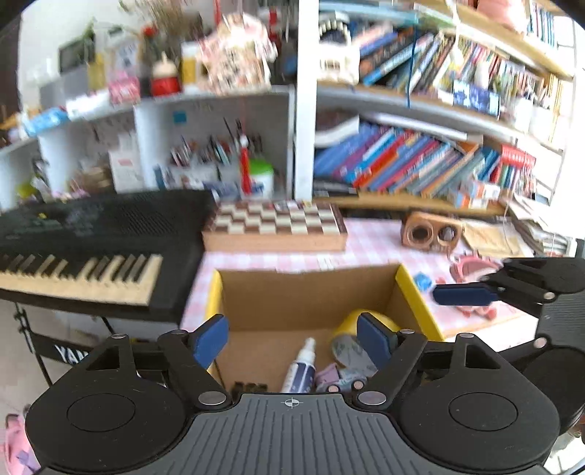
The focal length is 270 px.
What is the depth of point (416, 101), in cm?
53.9
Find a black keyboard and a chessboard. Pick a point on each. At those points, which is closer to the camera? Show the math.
Black keyboard: at (123, 256), depth ≈ 48.9 cm
Chessboard: at (244, 226), depth ≈ 54.2 cm
Compare the depths: 48.9 < 54.2
Answer: black keyboard
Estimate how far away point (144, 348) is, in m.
0.080
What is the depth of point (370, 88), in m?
0.515
